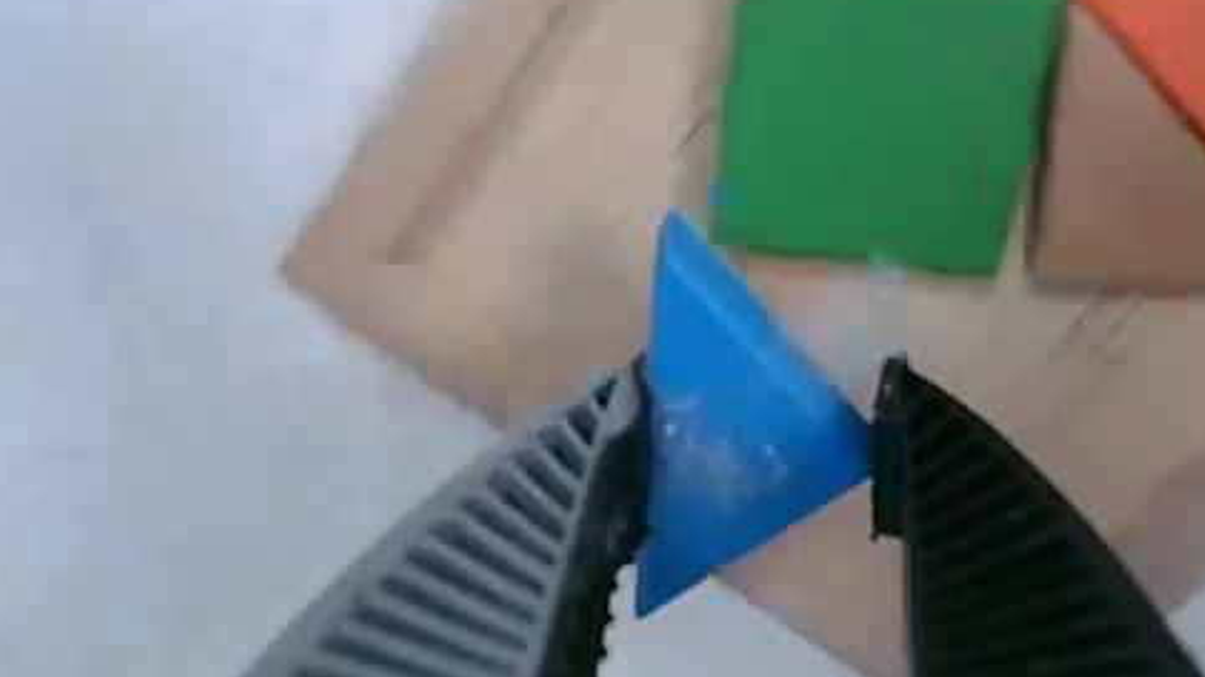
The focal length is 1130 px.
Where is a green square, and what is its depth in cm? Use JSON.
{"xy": [888, 106], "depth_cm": 13.1}
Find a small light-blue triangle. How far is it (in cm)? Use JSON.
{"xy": [731, 415], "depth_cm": 11.4}
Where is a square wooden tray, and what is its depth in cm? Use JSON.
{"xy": [441, 201], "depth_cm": 14.4}
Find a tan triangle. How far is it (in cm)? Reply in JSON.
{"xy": [1148, 206], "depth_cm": 13.7}
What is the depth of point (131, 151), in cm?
14.6
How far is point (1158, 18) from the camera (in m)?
0.126
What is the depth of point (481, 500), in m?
0.099
